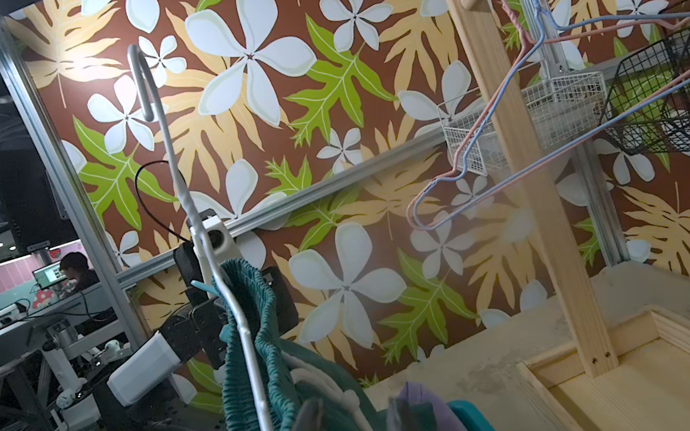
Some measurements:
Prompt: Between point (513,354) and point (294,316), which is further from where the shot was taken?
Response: Point (513,354).

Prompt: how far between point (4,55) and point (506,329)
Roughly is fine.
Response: 43 inches.

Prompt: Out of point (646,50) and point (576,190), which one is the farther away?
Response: Point (576,190).

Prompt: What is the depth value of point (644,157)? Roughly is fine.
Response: 28 inches.

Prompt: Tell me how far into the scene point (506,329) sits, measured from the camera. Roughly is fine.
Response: 31 inches.

